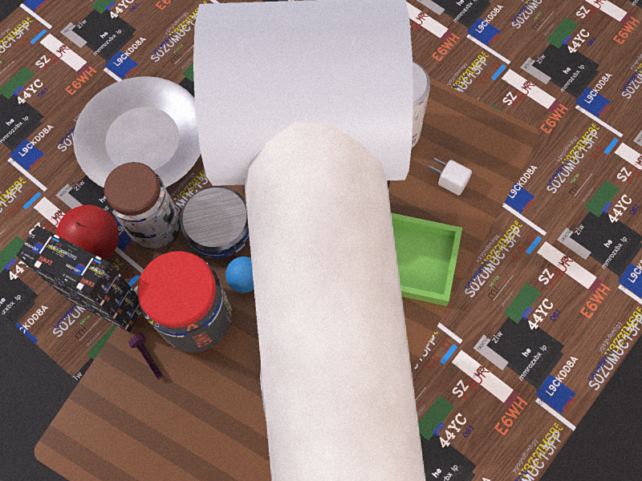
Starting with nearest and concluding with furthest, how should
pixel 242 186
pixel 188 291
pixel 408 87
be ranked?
pixel 408 87 < pixel 188 291 < pixel 242 186

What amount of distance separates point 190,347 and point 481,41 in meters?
0.562

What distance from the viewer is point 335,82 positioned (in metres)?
0.413

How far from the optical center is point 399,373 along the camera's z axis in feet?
1.340

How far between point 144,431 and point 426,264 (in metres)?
0.381

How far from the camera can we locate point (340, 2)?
0.436 m

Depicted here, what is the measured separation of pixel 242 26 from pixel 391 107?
91 millimetres

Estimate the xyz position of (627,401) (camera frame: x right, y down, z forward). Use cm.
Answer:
(61.6, 32.4, 157.2)

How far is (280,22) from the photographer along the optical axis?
1.382ft

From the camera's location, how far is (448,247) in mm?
950

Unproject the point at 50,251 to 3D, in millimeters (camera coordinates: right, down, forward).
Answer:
(-273, 11, 791)

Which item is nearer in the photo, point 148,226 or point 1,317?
point 148,226

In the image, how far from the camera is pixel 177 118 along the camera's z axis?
1.017 meters

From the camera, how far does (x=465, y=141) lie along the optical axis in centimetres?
100.3

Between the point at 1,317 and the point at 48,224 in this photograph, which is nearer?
the point at 48,224

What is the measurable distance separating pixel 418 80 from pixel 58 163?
47.0cm

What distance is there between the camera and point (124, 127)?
40.02 inches
